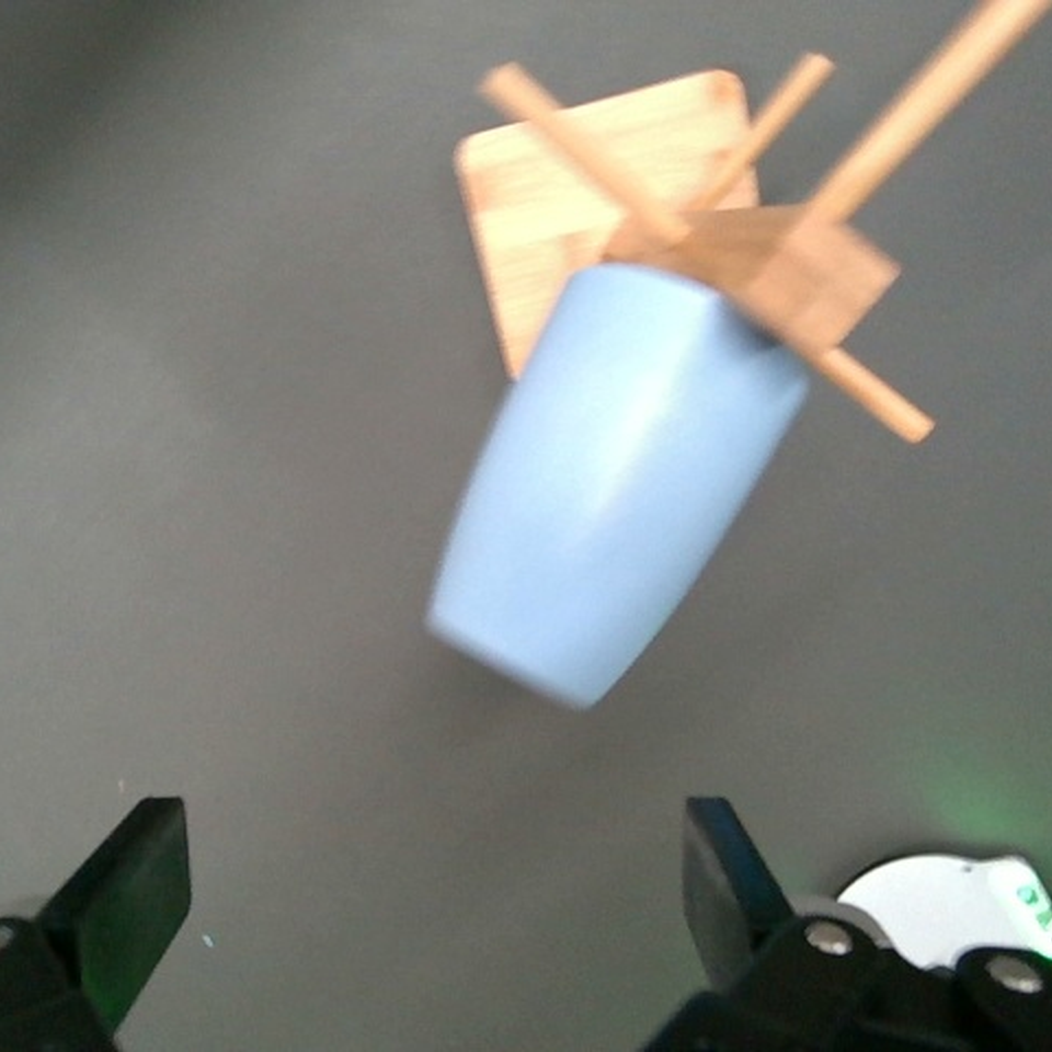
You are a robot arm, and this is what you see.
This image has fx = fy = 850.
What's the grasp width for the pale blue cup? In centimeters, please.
6.9
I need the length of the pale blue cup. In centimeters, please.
11.0
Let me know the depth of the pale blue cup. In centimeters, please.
21.3
